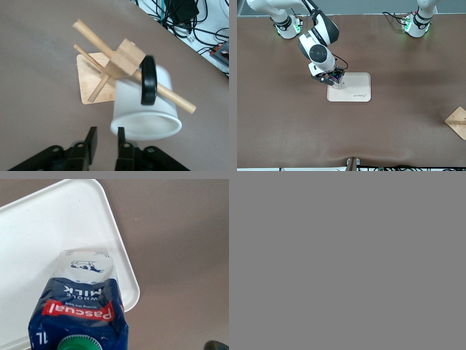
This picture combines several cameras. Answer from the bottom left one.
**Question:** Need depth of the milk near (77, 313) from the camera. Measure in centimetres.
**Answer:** 14.9

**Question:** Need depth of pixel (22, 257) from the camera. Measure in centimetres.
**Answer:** 30.1

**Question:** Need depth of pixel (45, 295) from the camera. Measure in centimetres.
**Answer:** 16.3

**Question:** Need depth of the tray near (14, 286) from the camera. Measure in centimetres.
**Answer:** 31.2

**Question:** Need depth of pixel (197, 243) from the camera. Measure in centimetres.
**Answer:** 33.0

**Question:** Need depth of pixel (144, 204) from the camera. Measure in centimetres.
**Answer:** 30.6

